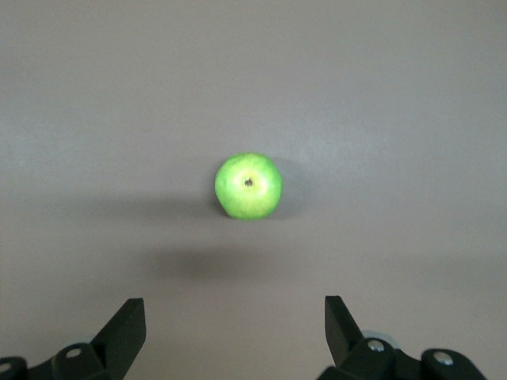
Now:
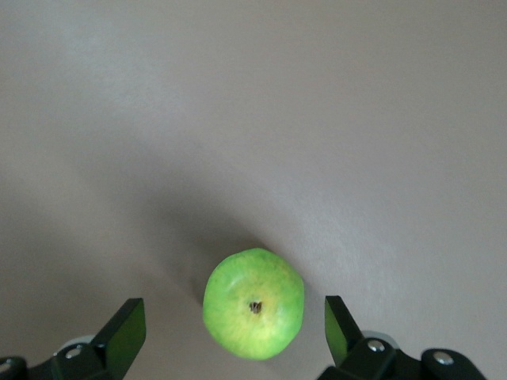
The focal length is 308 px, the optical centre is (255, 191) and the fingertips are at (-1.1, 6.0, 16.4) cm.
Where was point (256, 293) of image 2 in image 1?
[246, 175]
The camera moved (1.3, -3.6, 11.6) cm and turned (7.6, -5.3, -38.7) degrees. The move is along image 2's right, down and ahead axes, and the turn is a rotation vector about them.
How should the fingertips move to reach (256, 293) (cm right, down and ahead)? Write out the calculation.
In image 1: (246, 175)
Lens distortion: small
Corrected for the turn = (246, 175) rotated by (-7.6, 5.3, 38.7) degrees = (271, 220)
Shift in y = 220 − 293 = -73 px
Pixels from centre = 220 − 191 = 29 px
Depth = (focal length × move down − pixels from centre × move ahead) ÷ shift = (308 × (-3.6) − 29 × 11.6) ÷ (-73) = (-1108.8 − 336.4) ÷ (-73) = -1445.2 ÷ (-73) = 19.8 cm
Right of the camera = (x − centre x) × depth ÷ focal length = (256 − 255) × 19.8 ÷ 308 = 0.1 cm
Down from the camera = (y − centre y) × depth ÷ focal length = (293 − 191) × 19.8 ÷ 308 = 6.6 cm
Offset = (right, down, depth) − fingertips = (0.1, 6.6, 19.8) − (-1.1, 6.0, 16.4) = (1.2, 0.6, 3.4) cm
Between the fingers? no
